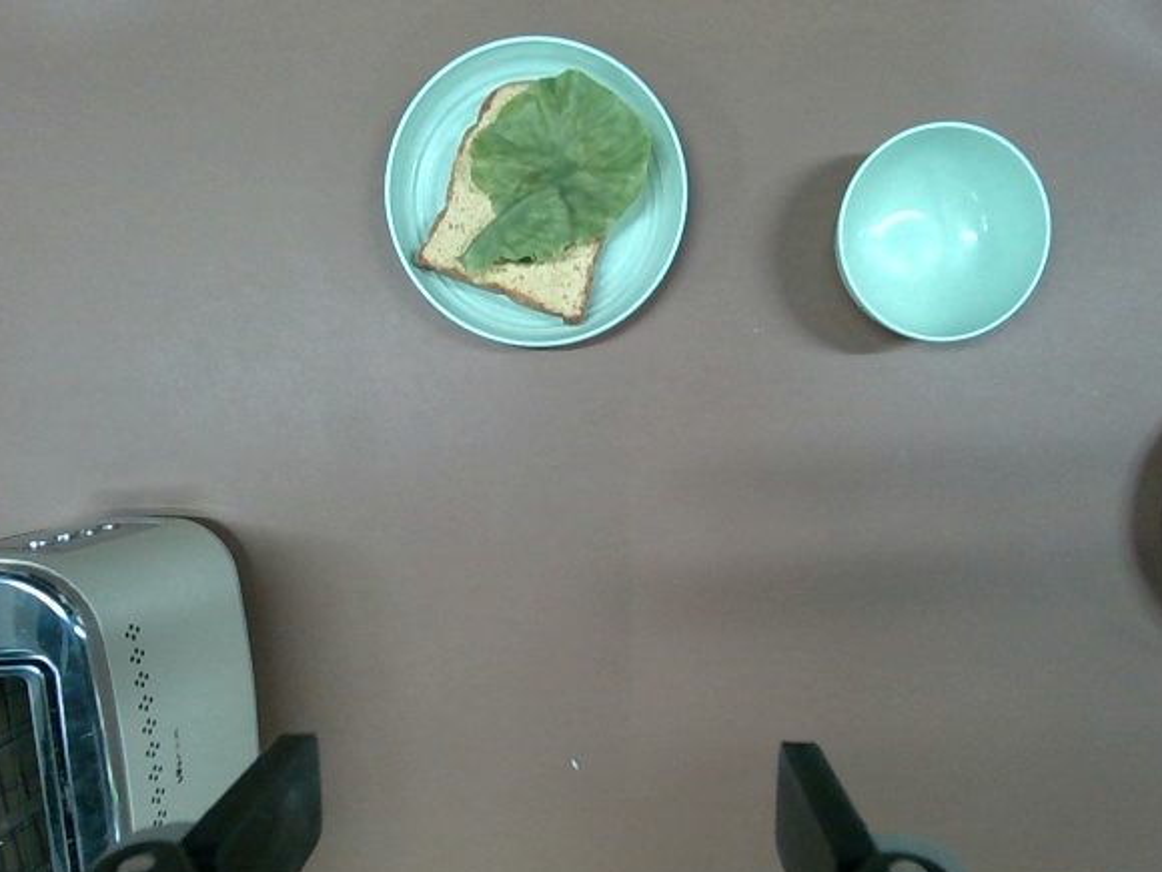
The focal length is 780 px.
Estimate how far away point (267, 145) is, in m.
0.52
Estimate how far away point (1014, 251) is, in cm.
50.0
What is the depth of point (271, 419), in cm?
54.1
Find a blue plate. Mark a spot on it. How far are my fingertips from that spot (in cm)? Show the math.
Where the fingertips would meet: at (550, 783), depth ≈ 16.4 cm
Blue plate: at (644, 241), depth ≈ 52.2 cm
Ahead = object depth - fingertip depth = 52.2 - 16.4 = 35.8 cm
Right of the fingertips ≈ 4.0 cm
Down from the fingertips ≈ -22.9 cm
Distance = √(ahead² + right² + down²) = √(35.8² + 4.0² + (-22.9)²) = 42.7 cm
